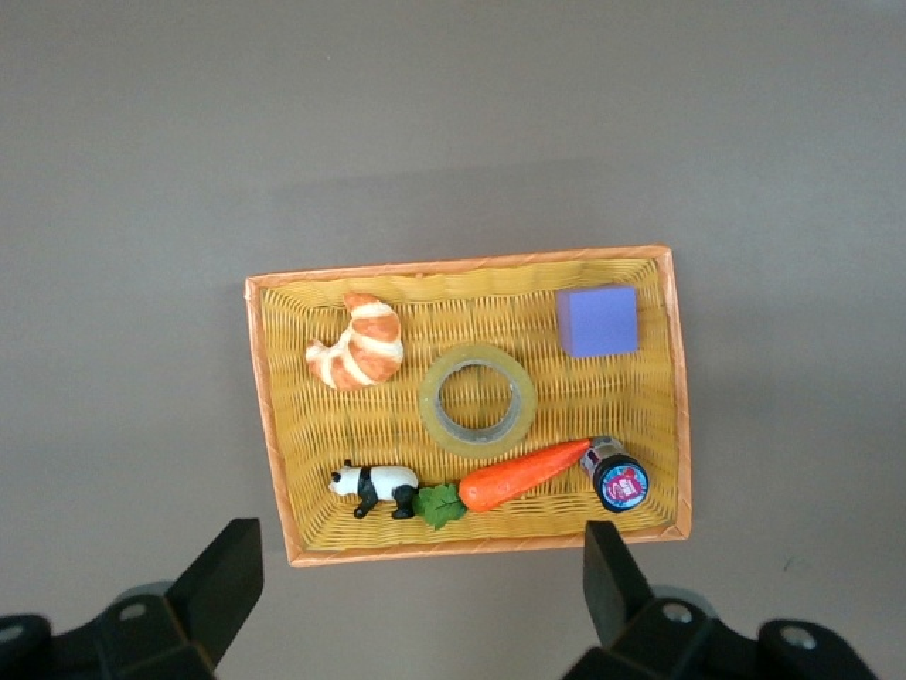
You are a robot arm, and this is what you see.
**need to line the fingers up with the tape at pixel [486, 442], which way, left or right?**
right

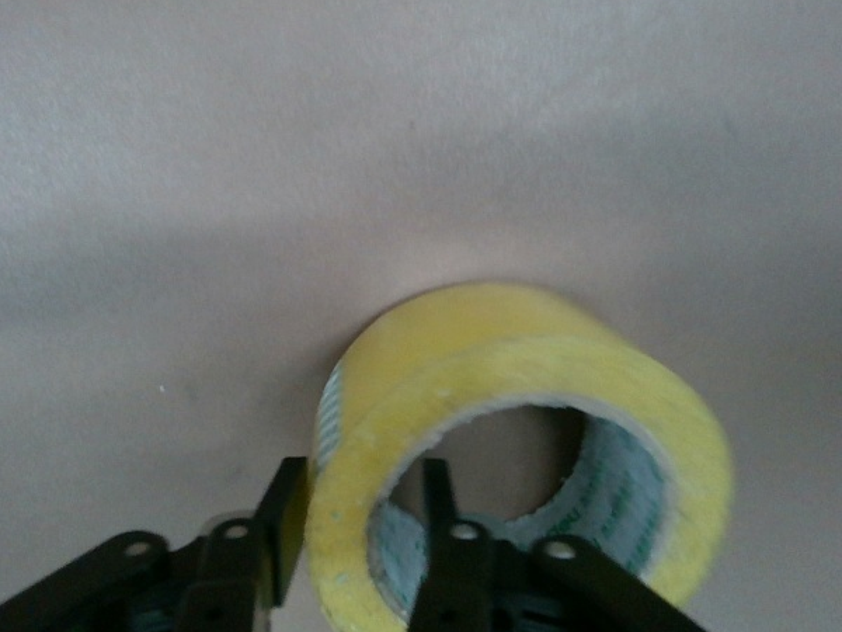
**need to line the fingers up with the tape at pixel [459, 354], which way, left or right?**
right

